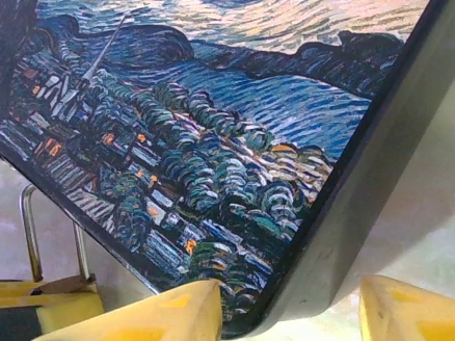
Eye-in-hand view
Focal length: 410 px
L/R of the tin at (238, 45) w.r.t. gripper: Left.
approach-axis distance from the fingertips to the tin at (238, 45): 63 mm.
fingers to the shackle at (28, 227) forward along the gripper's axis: 132 mm.
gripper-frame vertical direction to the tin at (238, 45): Up.
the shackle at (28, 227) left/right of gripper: Left.
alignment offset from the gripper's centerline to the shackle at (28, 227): Left: 158 mm, down: 80 mm.
